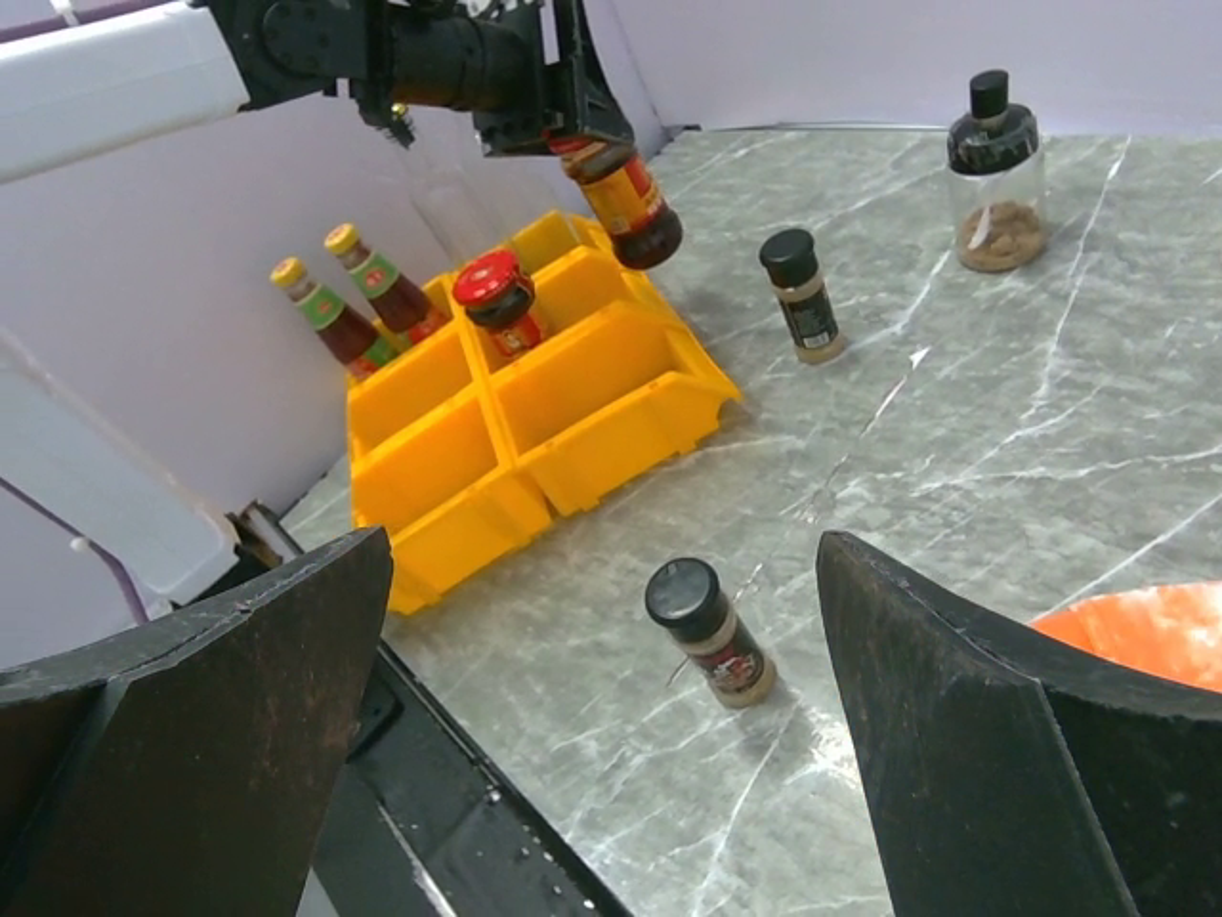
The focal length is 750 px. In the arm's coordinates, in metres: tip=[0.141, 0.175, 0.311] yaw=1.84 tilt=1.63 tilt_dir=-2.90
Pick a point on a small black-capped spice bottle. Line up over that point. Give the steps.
Small black-capped spice bottle: pixel (684, 600)
Going straight down, the gripper lands at: (897, 903)
Offset right in the picture ≈ -0.058 m
Offset up in the picture ≈ 0.120 m
Picture right, in the arm's axes = (cos(yaw), sin(yaw)) = (cos(1.84), sin(1.84)) = (-0.266, 0.964)
Picture up, in the arm's axes = (-sin(yaw), cos(yaw)) = (-0.964, -0.266)
Move = offset right × picture right + offset up × picture up = -0.058 × (-0.266, 0.964) + 0.120 × (-0.964, -0.266) = (-0.100, -0.088) m
New position = tip + move = (0.141, 0.175) + (-0.100, -0.088) = (0.041, 0.087) m
Distance to move = √((-0.100)² + (-0.088)²) = 0.133 m
Lined up to begin with (within 0.02 m)? 0.133 ≥ 0.02, so no
